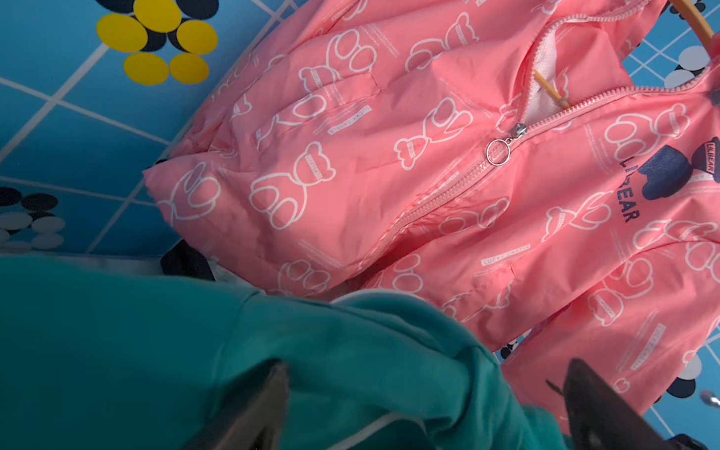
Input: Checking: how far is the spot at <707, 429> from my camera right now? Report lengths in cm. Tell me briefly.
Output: Looking through the camera, the spot at <707, 429> is about 44.9 centimetres away.
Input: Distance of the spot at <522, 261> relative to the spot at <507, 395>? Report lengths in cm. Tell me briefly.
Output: The 3D distance between the spot at <507, 395> and the spot at <522, 261> comes to 18.7 centimetres.
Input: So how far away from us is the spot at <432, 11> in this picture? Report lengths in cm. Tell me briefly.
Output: Looking through the camera, the spot at <432, 11> is about 25.8 centimetres away.
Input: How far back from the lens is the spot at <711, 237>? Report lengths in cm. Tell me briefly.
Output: The distance from the camera to the spot at <711, 237> is 21.8 centimetres.
